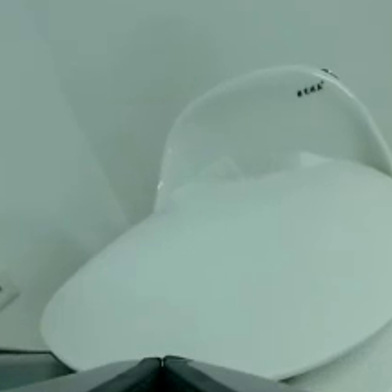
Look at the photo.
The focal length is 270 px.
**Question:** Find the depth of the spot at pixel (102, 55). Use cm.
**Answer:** 87.3 cm.

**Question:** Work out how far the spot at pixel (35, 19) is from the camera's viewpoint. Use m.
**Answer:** 0.876 m.

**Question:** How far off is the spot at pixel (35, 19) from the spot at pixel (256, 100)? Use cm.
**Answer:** 97.1 cm.

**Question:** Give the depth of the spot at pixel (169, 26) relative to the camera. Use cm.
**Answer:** 76.4 cm.

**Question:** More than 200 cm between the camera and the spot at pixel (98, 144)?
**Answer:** No.

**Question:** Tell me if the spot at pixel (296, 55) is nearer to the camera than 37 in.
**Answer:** Yes.

